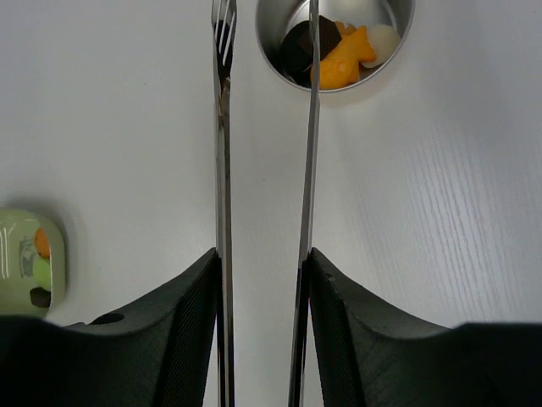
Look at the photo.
1. How far away does the spot at (300, 218) sit from the point where this was shot? Report lengths in centimetres. Round it. Reply in plain English.
The camera is separated from the spot at (300, 218) by 32 cm.
2. Camera-to-spot at (529, 220) range? Report lengths in centimetres. Round it. Reply in plain English.
The spot at (529, 220) sits 27 cm from the camera.
3. Give the depth of the spot at (358, 297) relative to the camera. Report lengths in centimetres. Round it. Reply in plain English.
Looking through the camera, the spot at (358, 297) is about 9 cm away.
4. Pick the nearer of the spot at (171, 266) and the spot at (530, 149). Reply in plain English.
Looking at the spot at (171, 266) and the spot at (530, 149), the camera sits closer to the spot at (530, 149).
5. How far away does the spot at (237, 23) sit from the point where this was shot? Report lengths in centimetres. Round it. Reply in plain English.
Looking through the camera, the spot at (237, 23) is about 32 cm away.
6. What's the depth of the spot at (249, 28) in this frame? Report lengths in centimetres. Round it. Reply in plain English.
The z-distance from the camera to the spot at (249, 28) is 32 cm.
